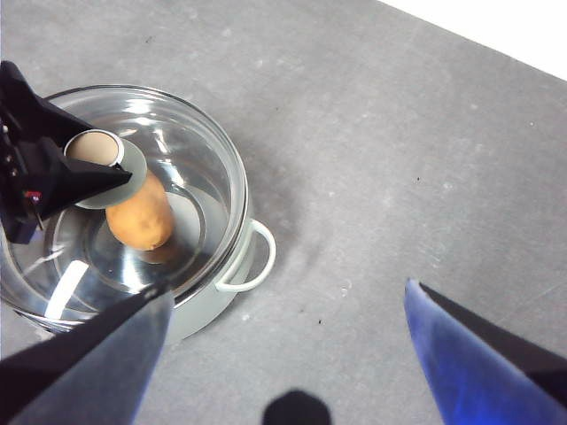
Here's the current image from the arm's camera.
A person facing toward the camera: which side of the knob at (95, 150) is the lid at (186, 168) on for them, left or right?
Left
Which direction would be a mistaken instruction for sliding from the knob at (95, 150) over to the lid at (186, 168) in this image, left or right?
Left
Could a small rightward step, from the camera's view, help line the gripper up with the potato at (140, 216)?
No
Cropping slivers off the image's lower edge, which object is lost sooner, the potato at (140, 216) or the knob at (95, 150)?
The potato
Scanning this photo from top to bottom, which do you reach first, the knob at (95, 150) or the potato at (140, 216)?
The knob
